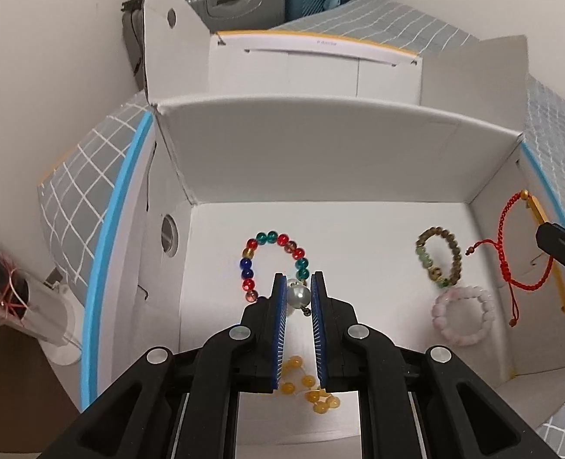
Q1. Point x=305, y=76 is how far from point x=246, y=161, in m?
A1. They're about 0.229 m apart.

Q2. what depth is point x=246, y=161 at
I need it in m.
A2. Estimated at 0.210 m.

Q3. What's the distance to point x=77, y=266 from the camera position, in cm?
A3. Somewhere near 23.4 cm.

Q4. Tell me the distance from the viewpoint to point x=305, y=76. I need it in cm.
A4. Close to 34.8 cm.

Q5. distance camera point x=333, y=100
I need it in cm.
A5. About 16.2 cm.

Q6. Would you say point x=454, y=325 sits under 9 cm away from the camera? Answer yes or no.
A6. No

